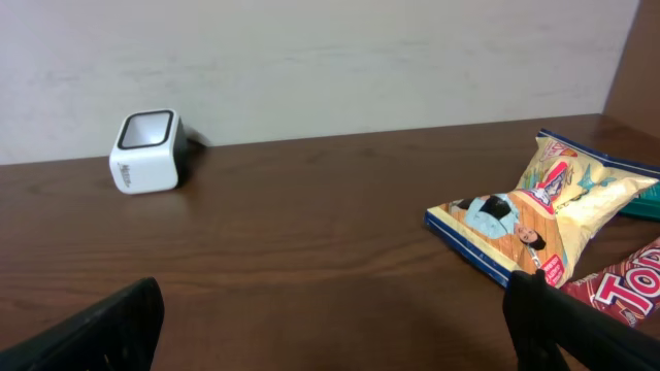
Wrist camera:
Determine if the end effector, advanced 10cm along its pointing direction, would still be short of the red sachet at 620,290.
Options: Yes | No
Yes
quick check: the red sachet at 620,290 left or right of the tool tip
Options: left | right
right
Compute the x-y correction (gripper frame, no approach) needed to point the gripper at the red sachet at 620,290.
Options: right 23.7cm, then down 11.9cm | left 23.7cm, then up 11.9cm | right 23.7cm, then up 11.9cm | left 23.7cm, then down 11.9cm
right 23.7cm, then down 11.9cm
